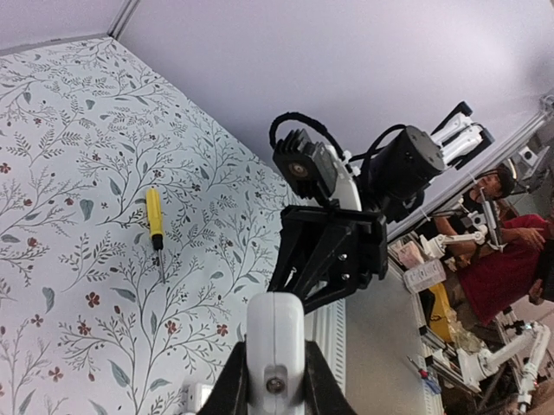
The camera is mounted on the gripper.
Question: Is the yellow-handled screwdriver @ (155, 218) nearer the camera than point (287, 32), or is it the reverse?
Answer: yellow-handled screwdriver @ (155, 218)

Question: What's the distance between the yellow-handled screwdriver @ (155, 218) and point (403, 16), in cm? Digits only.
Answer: 68.2

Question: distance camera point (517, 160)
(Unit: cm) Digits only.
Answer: 65.5

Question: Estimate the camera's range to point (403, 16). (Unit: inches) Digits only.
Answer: 22.0

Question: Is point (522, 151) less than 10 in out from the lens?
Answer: No.

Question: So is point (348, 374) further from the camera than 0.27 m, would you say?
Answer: Yes.

